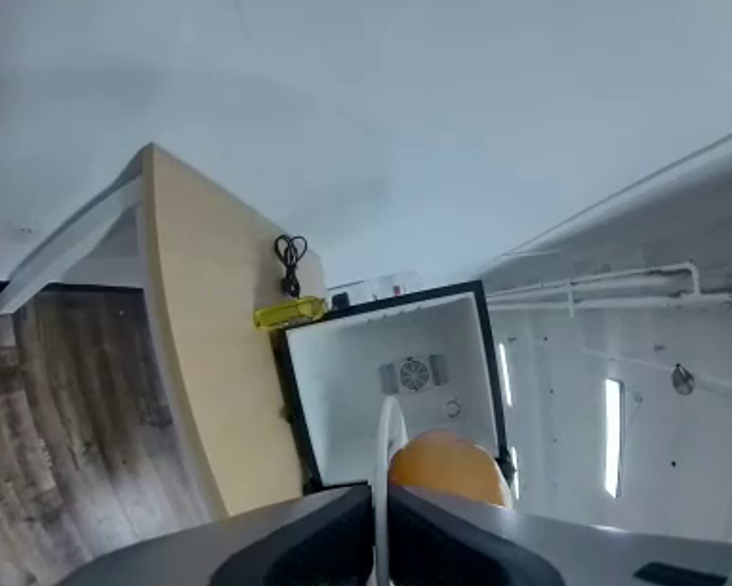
distance camera the surface at (309, 523)
Roughly is fine. Don't use digits.
Seven centimetres.
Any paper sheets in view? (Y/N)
N.
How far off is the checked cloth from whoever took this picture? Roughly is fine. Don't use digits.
Not in view.
Does the photo show a fridge? (Y/N)
Y.
